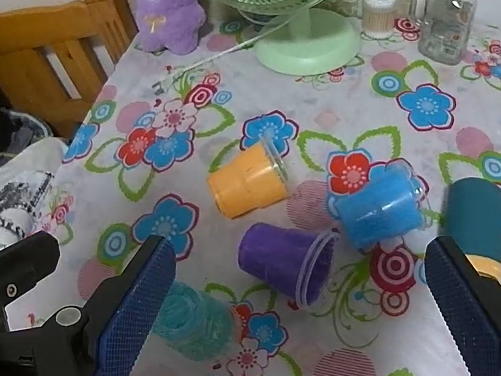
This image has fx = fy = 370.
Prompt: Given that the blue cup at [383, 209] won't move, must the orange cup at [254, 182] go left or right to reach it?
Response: right

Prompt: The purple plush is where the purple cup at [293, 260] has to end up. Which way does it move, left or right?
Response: left

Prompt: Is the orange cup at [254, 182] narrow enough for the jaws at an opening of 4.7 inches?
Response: yes

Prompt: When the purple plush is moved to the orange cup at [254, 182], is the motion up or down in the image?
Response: down

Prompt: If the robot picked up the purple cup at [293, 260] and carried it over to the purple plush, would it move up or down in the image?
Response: up

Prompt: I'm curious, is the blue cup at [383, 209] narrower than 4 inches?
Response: yes

